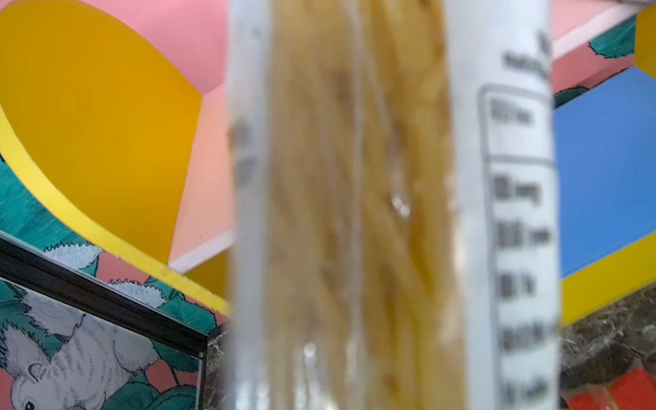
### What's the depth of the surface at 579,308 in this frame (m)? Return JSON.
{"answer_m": 0.443}

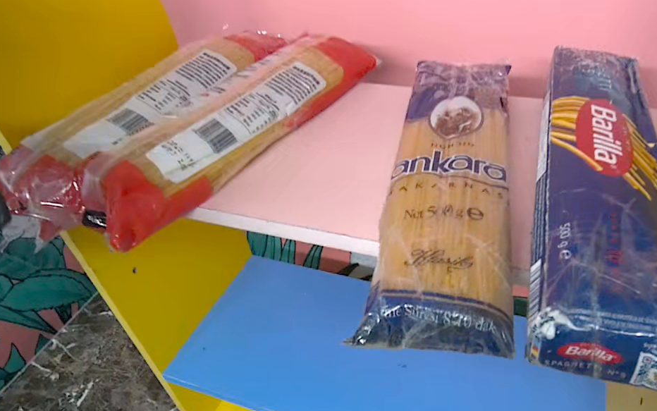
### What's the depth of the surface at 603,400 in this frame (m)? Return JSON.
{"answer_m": 0.447}

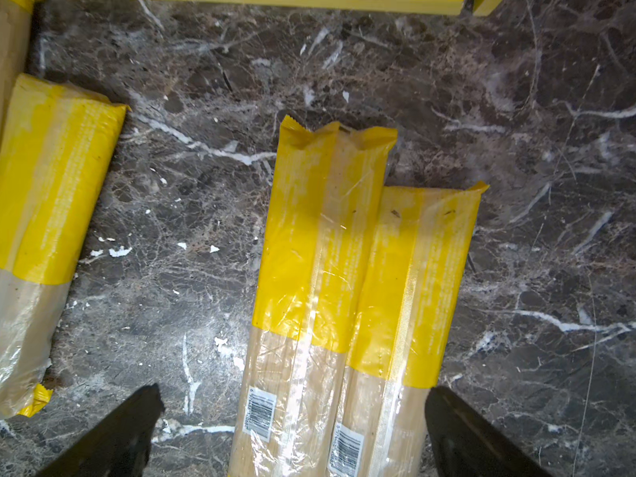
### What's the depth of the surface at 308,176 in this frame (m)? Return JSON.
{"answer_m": 0.202}

